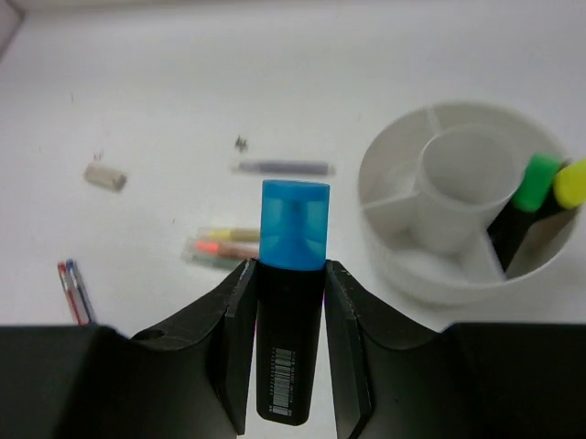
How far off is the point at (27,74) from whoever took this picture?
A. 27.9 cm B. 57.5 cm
B. 57.5 cm
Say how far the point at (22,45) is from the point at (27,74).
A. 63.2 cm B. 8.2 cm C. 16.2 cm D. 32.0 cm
B. 8.2 cm
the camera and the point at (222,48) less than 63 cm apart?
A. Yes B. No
A. Yes
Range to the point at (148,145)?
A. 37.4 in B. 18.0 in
B. 18.0 in
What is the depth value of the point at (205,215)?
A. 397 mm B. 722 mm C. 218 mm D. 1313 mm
A. 397 mm
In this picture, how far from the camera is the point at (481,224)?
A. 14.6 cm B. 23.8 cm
B. 23.8 cm
